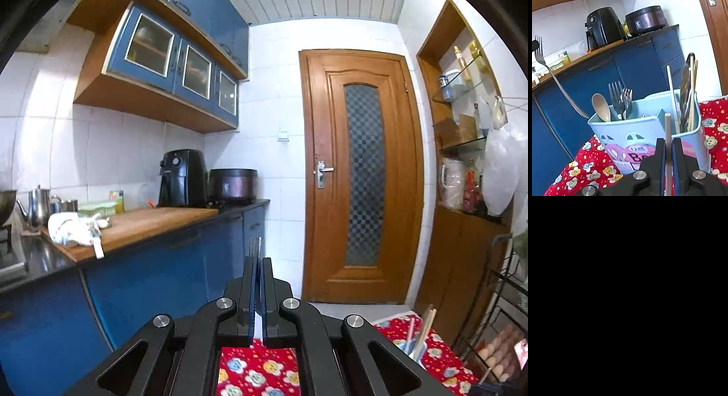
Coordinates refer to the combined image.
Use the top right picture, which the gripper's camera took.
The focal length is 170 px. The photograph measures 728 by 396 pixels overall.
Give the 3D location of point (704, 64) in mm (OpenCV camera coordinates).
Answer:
(654, -307, 1353)

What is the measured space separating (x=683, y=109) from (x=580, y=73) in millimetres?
617

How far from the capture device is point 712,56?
4.159 feet

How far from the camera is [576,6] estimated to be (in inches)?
48.25

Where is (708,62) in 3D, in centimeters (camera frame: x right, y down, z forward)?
(67.8, -31.8, 131.6)

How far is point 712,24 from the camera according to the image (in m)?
1.100

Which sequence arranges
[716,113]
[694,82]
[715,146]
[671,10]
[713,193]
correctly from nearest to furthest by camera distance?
[713,193] → [694,82] → [715,146] → [716,113] → [671,10]

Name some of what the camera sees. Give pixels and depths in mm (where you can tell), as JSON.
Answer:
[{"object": "wooden spoon", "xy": [602, 106], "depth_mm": 326}, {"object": "white chopstick", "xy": [667, 173]}, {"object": "light blue utensil holder", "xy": [640, 137], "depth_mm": 247}]

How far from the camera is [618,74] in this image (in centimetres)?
92.0

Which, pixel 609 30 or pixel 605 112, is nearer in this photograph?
pixel 605 112

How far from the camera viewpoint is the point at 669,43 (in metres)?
1.279

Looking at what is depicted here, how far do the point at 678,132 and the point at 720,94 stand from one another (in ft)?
4.548

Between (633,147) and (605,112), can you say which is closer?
(633,147)

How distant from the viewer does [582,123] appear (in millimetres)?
766

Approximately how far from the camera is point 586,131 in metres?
0.777

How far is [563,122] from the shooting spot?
2.289 feet

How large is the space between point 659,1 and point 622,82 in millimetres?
923

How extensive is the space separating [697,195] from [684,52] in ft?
4.969
